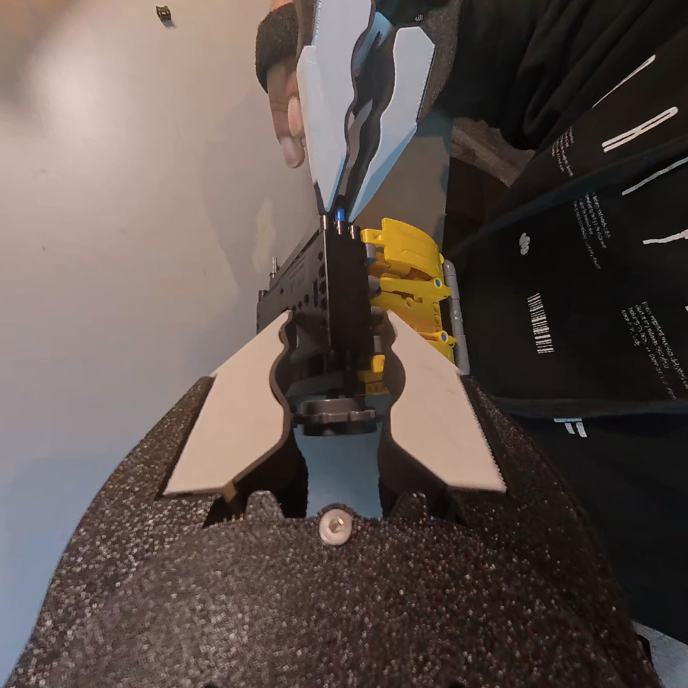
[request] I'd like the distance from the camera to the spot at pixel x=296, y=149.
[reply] 16.9 centimeters
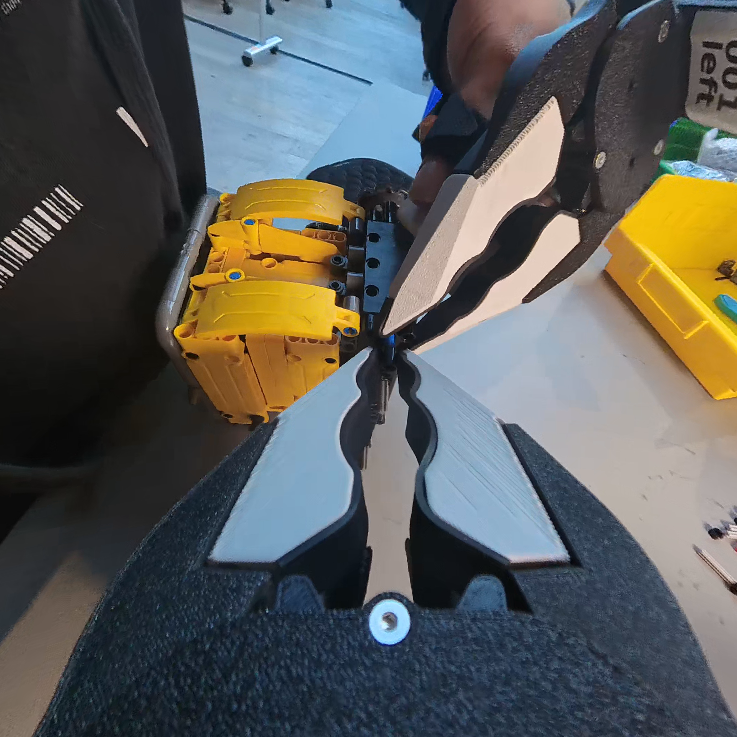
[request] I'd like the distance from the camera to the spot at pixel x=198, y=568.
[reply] 6.3 centimeters
